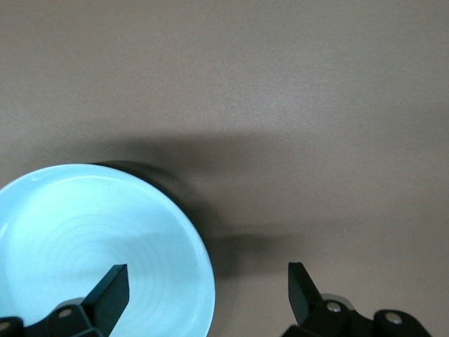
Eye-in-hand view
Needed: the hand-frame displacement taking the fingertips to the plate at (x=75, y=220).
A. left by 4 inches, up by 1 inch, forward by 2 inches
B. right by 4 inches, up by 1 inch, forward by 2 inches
A
